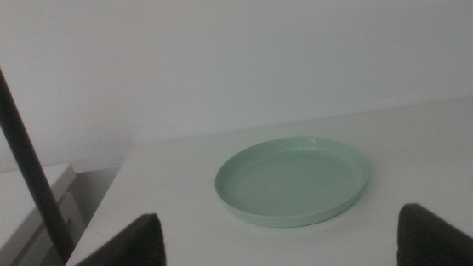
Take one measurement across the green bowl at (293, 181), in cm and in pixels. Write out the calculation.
Real span: about 17.8 cm
Edge pixels: (214, 182), (367, 182)
Apparent span = 367 - 214 = 153 px
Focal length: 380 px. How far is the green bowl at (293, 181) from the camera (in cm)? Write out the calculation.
Depth = focal length * real span / apparent span = 380 * 17.8 / 153 = 44.2 cm
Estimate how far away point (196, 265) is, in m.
0.356
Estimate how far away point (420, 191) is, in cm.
41.4
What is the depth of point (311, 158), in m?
0.511
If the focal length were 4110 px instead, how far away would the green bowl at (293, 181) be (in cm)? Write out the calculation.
Depth = focal length * real span / apparent span = 4110 * 17.8 / 153 = 478.2 cm
